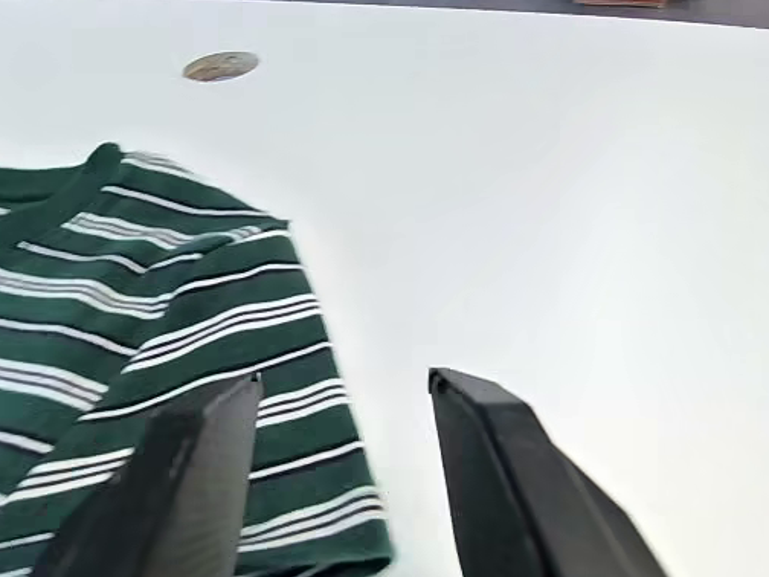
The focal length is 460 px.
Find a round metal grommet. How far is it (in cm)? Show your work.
Location: (220, 67)
Edges: (185, 67), (255, 67)
Size in the image = 255 - 185 = 70 px
Real size ≈ 5.2 cm
Distance from the camera = focal length * real size / size in the image = 460 * 5.2 / 70 = 34.2 cm
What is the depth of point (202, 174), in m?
0.249
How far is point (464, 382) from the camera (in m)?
0.089
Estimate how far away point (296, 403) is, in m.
0.156
